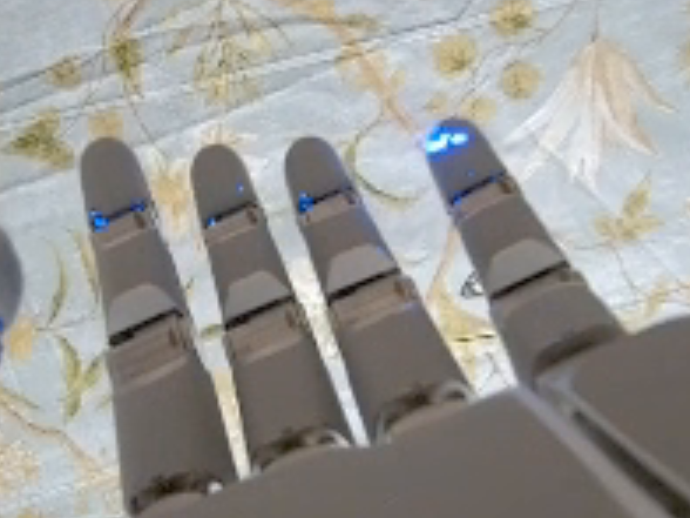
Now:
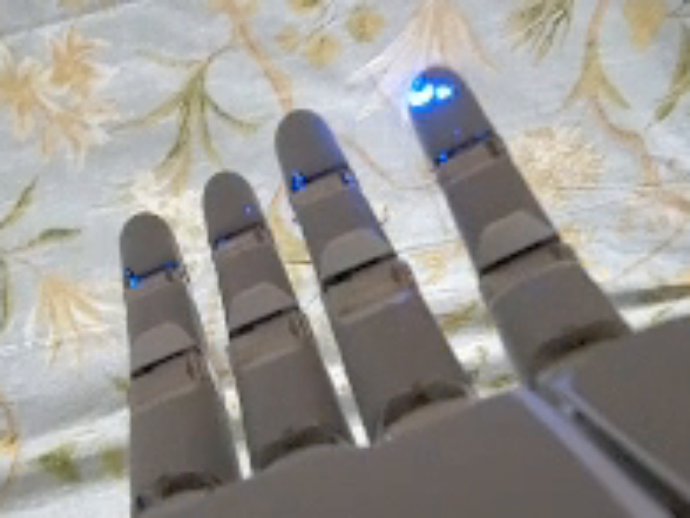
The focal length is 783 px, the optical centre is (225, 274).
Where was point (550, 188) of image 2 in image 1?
out of view
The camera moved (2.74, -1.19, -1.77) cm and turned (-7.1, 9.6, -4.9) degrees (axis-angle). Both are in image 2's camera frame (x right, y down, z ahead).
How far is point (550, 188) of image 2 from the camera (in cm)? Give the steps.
In image 1: out of view, so can't triangulate
Depth by eye ≈ 72.0 cm
